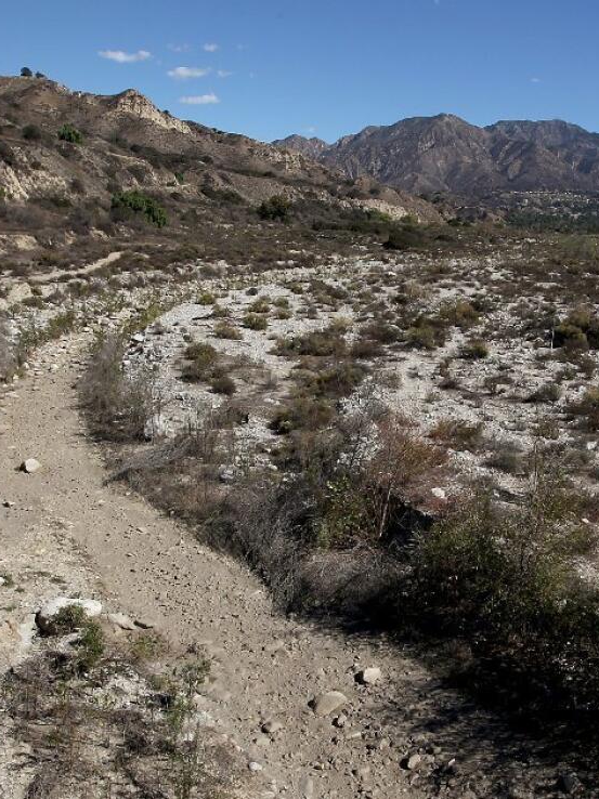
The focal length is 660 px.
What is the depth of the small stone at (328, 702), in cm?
615.6
